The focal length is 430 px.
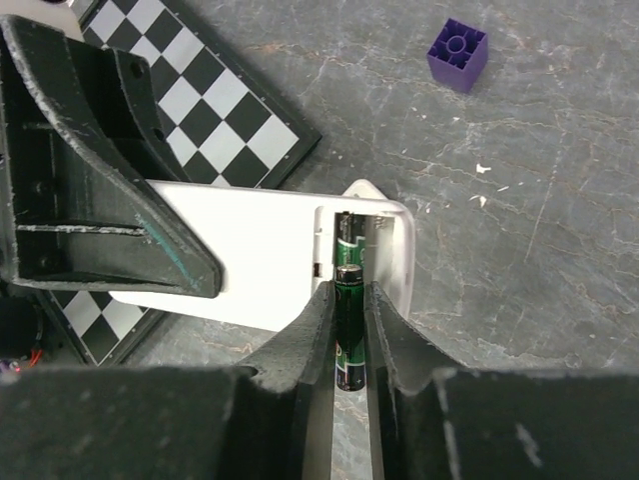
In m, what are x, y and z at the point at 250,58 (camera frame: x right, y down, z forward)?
(-0.066, -0.174, 0.421)

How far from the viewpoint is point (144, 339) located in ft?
1.40

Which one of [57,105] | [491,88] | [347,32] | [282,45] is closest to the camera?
[57,105]

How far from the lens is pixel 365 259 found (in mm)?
156

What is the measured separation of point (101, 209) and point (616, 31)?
0.36m

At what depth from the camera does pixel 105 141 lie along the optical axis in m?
0.18

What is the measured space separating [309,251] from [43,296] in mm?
410

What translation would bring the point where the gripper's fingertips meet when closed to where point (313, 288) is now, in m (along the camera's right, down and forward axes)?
(-0.013, 0.001, 0.011)

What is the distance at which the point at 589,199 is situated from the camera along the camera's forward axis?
0.961 feet

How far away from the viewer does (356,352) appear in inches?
5.60

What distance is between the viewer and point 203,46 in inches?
16.45

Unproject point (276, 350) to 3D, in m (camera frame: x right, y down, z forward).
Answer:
(-0.009, 0.022, 0.088)

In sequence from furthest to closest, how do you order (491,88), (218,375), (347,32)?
(347,32), (491,88), (218,375)

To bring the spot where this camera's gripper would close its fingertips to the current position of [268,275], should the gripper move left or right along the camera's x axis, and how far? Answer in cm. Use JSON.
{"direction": "left", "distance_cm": 3.0}

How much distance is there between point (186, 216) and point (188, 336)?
0.874 feet

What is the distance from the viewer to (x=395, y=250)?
0.490ft

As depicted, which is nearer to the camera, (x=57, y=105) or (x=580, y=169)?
(x=57, y=105)

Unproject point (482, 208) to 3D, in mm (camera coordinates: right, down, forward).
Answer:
(125, -24, 321)

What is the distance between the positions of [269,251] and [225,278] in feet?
0.07

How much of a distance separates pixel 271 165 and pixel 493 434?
35.6 cm

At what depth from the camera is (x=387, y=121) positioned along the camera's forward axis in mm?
359

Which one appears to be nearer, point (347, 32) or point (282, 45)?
point (347, 32)

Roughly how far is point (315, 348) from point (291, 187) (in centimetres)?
30.5

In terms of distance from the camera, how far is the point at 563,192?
30.1 cm

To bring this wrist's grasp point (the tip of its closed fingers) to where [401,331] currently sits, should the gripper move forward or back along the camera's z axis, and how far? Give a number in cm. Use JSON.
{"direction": "back", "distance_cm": 5.2}

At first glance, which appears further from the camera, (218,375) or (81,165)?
(81,165)

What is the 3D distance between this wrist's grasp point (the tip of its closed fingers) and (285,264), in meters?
0.03
